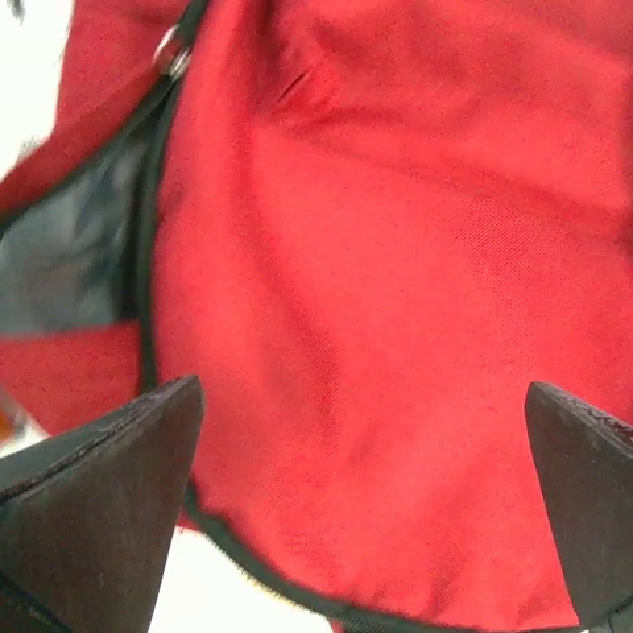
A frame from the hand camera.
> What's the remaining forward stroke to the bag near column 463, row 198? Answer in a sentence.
In the pointing direction, the distance still to close between the jaws and the bag near column 463, row 198 is 10.5 centimetres.
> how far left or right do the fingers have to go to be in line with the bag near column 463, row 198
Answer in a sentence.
The off-center distance of the bag near column 463, row 198 from the gripper centerline is 4.1 centimetres right.
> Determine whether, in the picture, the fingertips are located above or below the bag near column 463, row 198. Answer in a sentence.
In the picture, the fingertips are below the bag near column 463, row 198.
